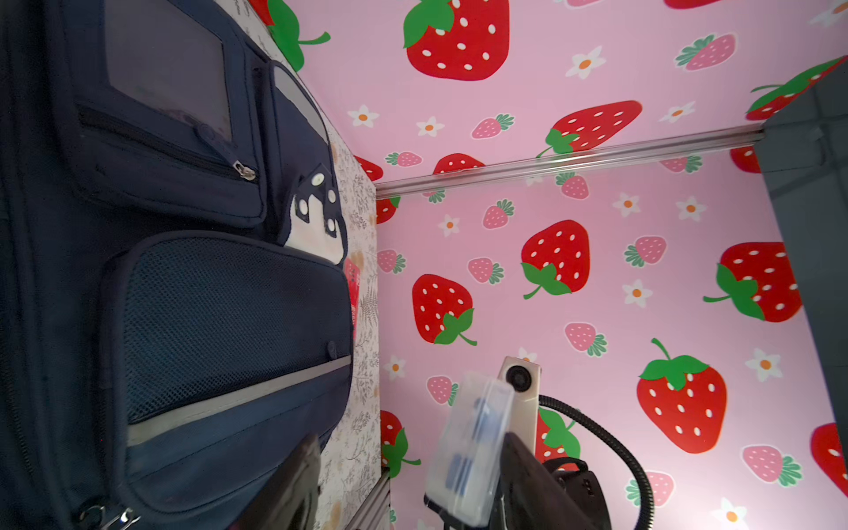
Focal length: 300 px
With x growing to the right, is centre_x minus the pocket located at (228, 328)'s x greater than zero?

yes

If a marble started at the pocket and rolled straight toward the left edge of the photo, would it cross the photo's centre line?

no

